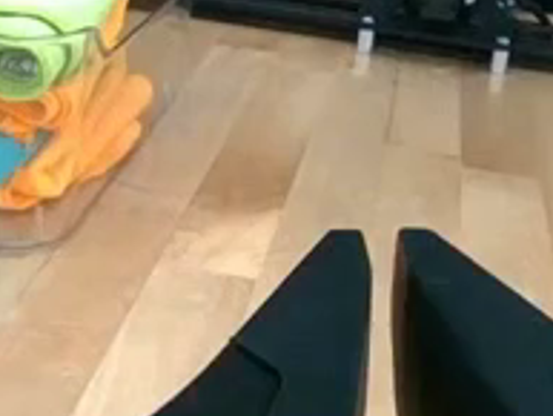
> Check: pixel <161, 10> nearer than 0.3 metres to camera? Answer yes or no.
no
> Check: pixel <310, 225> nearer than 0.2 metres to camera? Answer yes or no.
no
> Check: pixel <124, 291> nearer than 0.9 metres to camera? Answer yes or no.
yes
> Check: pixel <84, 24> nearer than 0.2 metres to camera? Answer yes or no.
no
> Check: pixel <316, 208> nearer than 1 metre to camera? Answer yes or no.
yes
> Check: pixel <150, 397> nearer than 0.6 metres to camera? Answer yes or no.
yes
